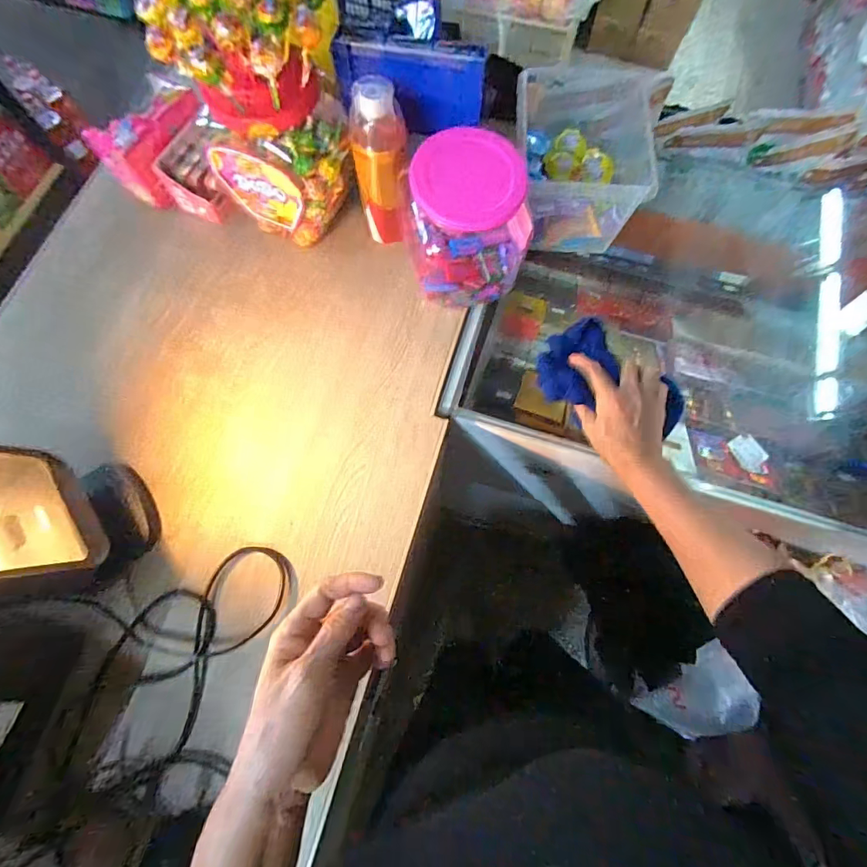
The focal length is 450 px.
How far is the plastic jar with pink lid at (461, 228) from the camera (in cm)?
50.5
